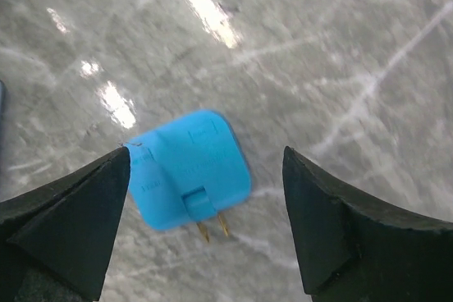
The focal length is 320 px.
tool tip to the blue two-prong plug, distance please
2.9 cm
